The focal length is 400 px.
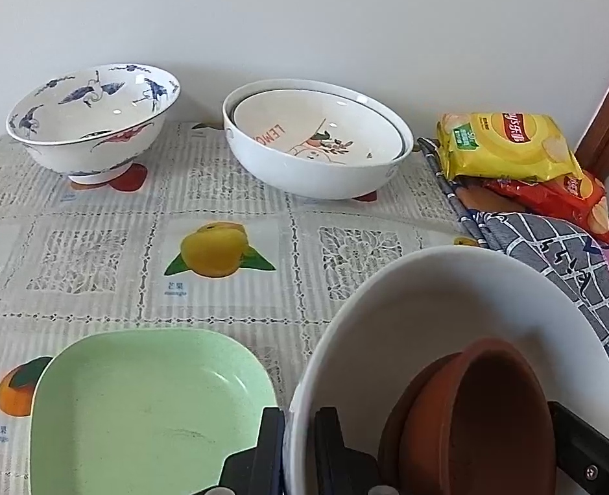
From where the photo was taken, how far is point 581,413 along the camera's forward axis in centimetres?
11.2

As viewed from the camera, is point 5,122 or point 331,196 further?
point 5,122

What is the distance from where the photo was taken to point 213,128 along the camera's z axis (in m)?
0.474

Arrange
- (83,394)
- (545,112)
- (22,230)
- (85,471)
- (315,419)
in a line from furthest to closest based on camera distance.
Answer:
(545,112)
(22,230)
(83,394)
(85,471)
(315,419)

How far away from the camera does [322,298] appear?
1.036 feet

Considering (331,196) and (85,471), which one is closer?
(85,471)

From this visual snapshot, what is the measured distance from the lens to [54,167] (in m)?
0.313

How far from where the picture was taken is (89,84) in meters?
0.393

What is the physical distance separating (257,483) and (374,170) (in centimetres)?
30.6

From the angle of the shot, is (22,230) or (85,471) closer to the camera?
(85,471)

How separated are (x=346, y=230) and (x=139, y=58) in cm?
32.4

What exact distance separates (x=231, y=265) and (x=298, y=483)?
25.5 centimetres

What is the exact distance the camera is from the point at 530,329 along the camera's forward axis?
0.418ft

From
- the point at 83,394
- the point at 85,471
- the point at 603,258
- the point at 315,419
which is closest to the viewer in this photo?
the point at 315,419

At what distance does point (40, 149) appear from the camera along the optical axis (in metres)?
0.287

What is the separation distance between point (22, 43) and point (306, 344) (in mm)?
486

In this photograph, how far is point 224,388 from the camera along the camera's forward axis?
0.229 metres

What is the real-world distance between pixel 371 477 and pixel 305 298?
237 millimetres

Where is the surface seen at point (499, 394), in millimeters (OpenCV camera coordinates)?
(67, 47, 116)

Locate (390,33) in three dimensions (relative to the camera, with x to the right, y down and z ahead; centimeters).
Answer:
(10.7, -27.7, 44.9)

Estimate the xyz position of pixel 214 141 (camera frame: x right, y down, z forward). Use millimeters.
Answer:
(-105, -128, 456)

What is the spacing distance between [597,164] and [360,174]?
547 millimetres

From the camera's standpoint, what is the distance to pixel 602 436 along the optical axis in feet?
0.314
